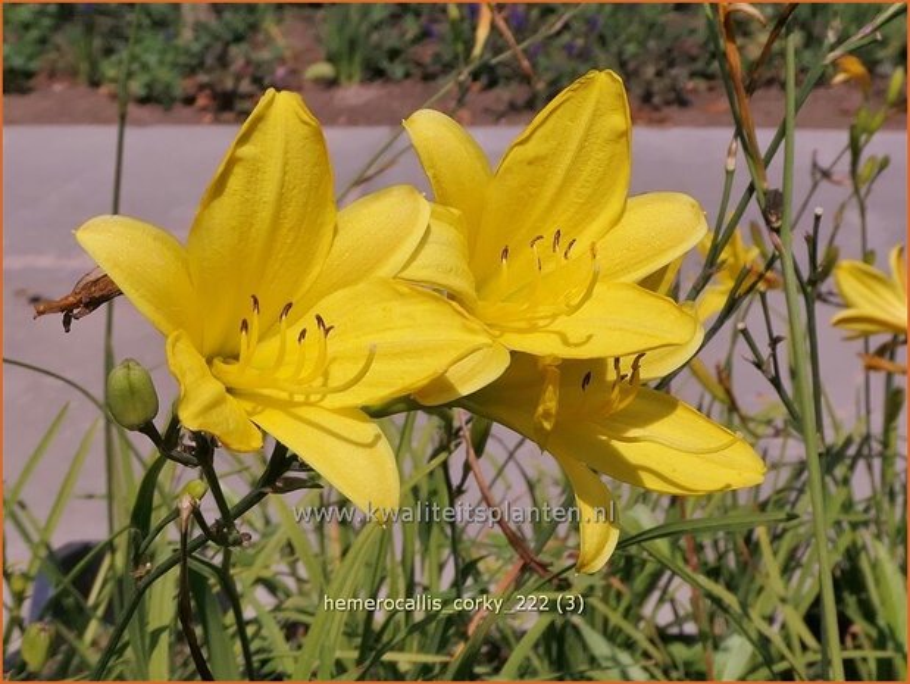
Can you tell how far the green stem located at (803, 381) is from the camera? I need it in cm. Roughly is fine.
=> Roughly 36 cm
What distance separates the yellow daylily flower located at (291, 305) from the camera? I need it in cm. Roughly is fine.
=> Roughly 35 cm
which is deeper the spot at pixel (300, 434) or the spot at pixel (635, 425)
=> The spot at pixel (635, 425)
